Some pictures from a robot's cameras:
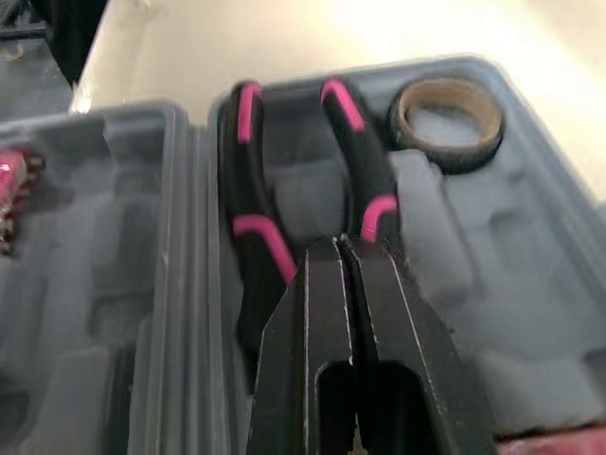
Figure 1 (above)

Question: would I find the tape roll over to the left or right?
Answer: right

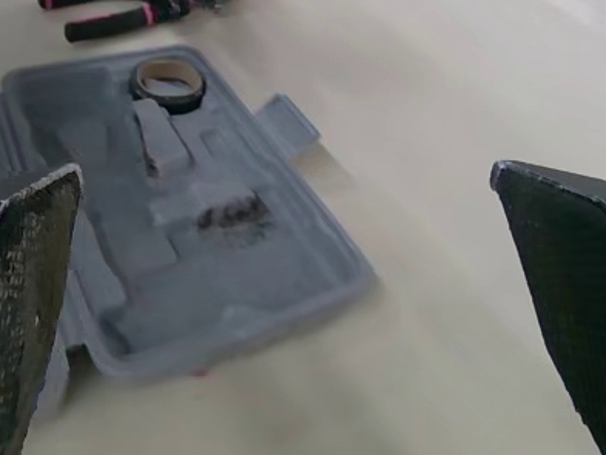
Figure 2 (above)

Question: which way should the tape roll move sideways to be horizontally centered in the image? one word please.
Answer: right

